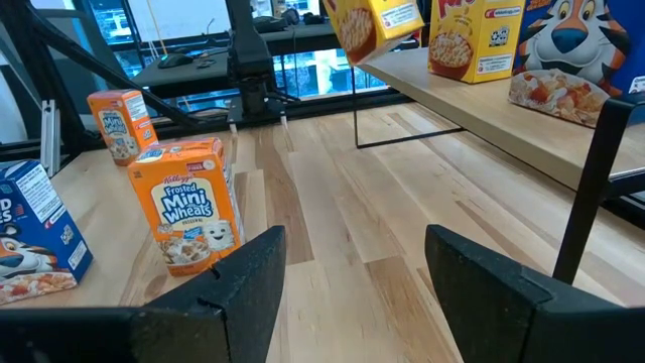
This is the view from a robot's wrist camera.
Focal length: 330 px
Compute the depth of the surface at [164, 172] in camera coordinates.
The depth is 270 mm.
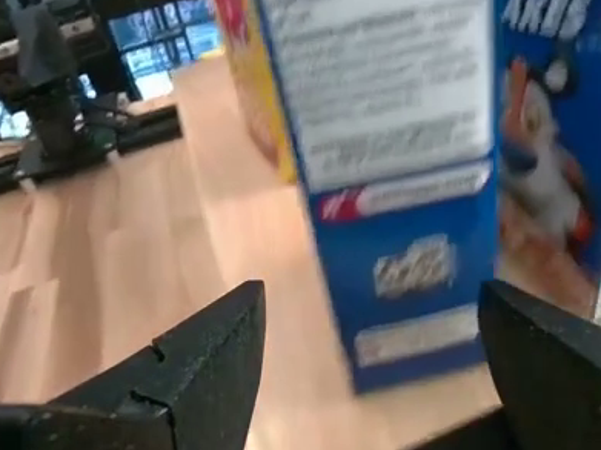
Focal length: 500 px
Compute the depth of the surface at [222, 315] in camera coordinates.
The depth is 88 mm.
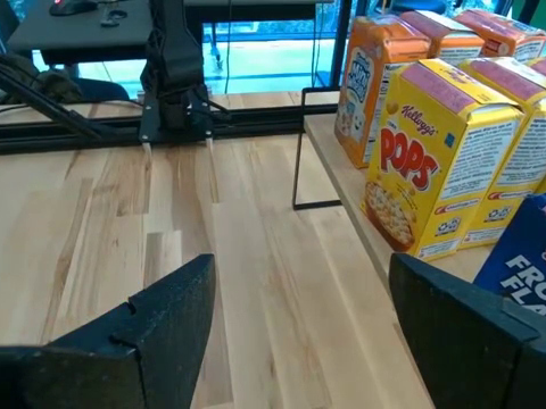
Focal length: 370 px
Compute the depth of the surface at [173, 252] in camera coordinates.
The depth is 466 mm.
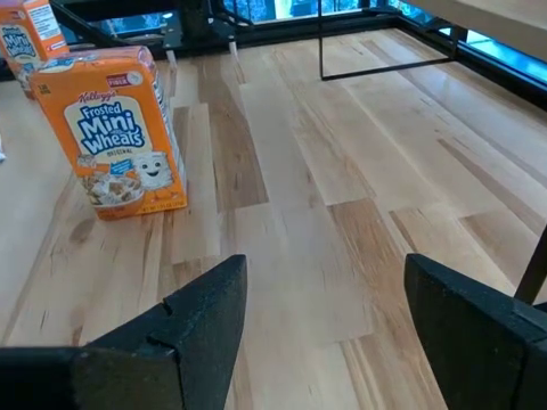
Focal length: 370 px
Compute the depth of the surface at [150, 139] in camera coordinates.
The depth is 280 mm.
